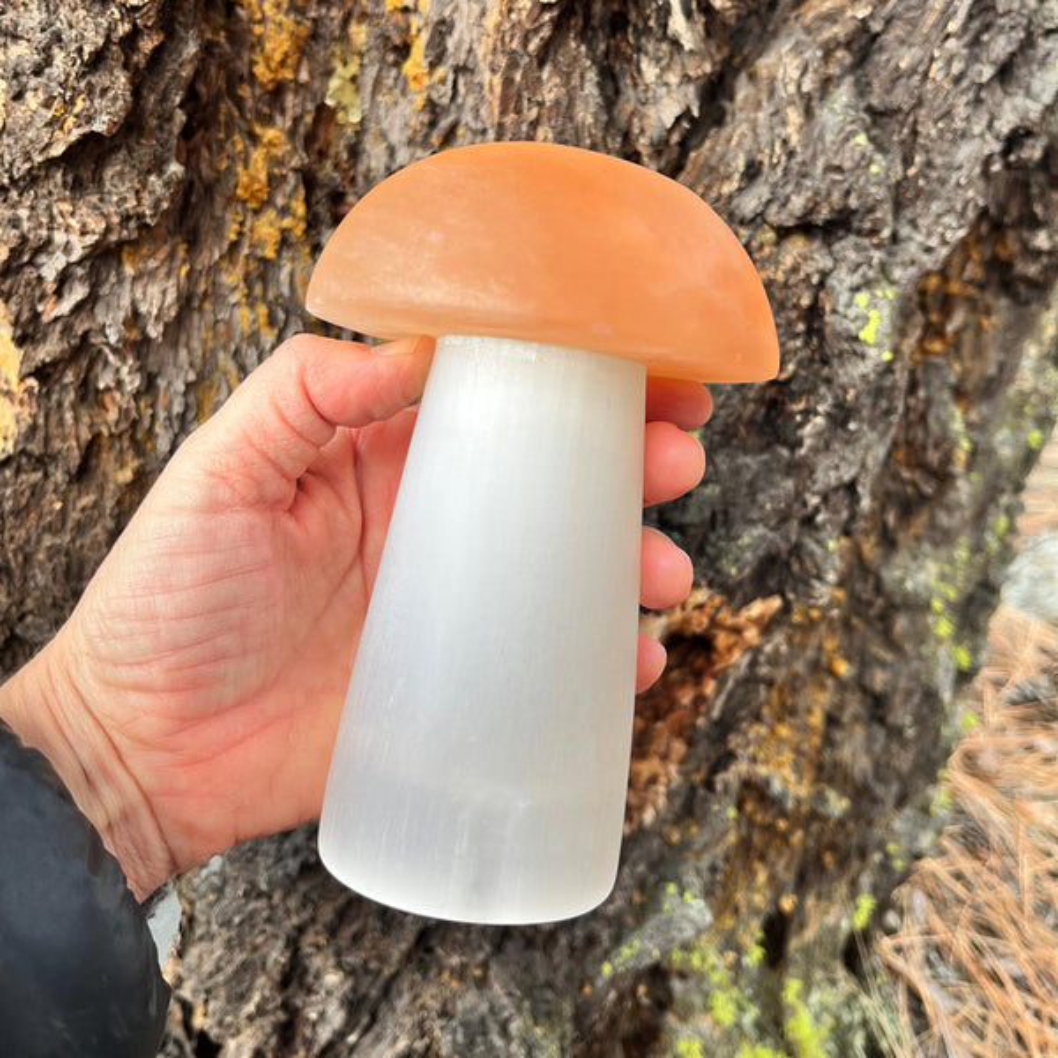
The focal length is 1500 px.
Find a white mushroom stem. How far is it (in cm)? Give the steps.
Position in the image: (499, 644)
Endpoints: (457, 919), (547, 348)
Span in the image = √((547 - 457)² + (919 - 348)²) = 578 px
Physical span ≈ 13.0 cm
Distance from the camera = focal length · physical span / span in the image = 1500 · 13.0 / 578 = 33.7 cm
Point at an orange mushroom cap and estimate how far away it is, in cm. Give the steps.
Position in the image: (551, 263)
Endpoints: (335, 231), (766, 295)
Span in the image = √((766 - 335)² + (295 - 231)²) = 436 px
Physical span ≈ 9.3 cm
Distance from the camera = focal length · physical span / span in the image = 1500 · 9.3 / 436 = 32.0 cm
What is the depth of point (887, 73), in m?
0.404
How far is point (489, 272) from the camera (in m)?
0.316
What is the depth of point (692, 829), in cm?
44.5
